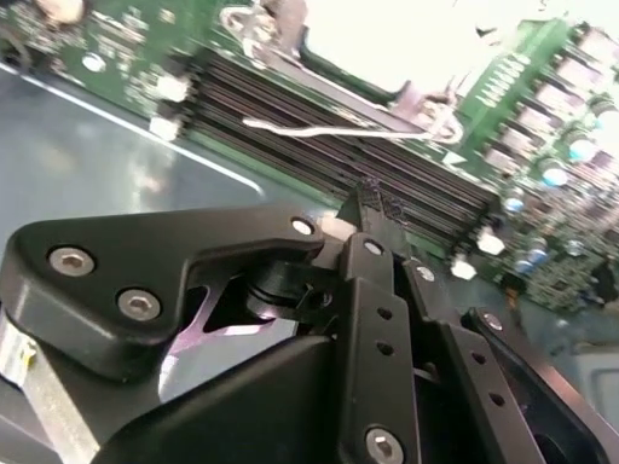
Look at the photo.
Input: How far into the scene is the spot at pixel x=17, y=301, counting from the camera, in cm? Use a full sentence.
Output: The spot at pixel x=17, y=301 has a depth from the camera of 6.9 centimetres.
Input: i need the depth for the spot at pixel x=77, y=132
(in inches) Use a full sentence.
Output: The z-distance from the camera to the spot at pixel x=77, y=132 is 8.2 inches.
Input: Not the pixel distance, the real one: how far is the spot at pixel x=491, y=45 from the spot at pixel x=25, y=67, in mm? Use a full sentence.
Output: The distance separating the spot at pixel x=491, y=45 and the spot at pixel x=25, y=67 is roughly 183 millimetres.
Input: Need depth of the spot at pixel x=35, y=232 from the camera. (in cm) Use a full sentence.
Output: From the viewpoint of this photo, the spot at pixel x=35, y=232 is 7.5 centimetres away.
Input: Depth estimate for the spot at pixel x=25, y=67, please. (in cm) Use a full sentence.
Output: The distance between the lens and the spot at pixel x=25, y=67 is 20.2 centimetres.
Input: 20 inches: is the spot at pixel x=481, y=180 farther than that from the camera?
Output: no
